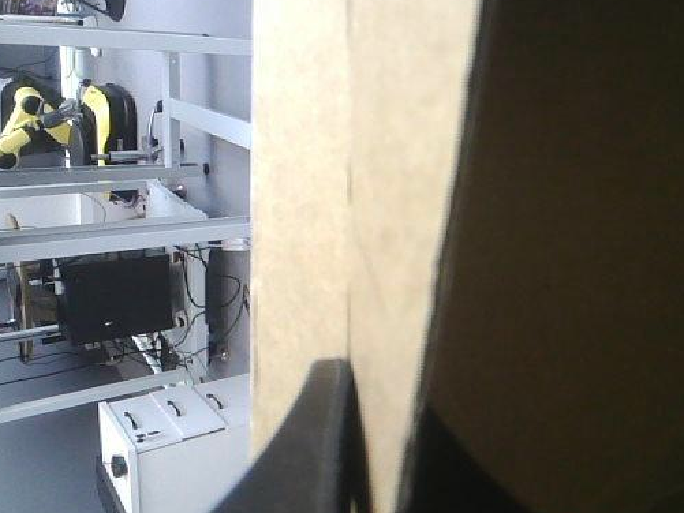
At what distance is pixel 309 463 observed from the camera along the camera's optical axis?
84 millimetres

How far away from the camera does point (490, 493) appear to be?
7.6 centimetres

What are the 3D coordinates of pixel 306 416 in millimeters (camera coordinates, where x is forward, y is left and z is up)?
(96, 5, -22)

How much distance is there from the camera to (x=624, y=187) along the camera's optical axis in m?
0.192

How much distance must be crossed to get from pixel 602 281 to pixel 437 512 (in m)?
0.145

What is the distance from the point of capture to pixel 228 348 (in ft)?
8.886

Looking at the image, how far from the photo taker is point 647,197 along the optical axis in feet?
0.651

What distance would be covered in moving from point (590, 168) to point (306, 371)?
10.6 cm

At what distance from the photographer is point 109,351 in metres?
2.809

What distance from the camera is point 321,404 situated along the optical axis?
0.099 metres

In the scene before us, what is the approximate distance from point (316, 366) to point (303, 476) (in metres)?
0.036

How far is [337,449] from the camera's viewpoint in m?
0.088

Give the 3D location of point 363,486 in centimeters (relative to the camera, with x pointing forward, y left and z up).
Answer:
(9.3, -0.3, -3.1)

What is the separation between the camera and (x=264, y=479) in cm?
8.1

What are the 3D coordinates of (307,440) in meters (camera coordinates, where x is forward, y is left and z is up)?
(0.090, 0.004, -0.024)
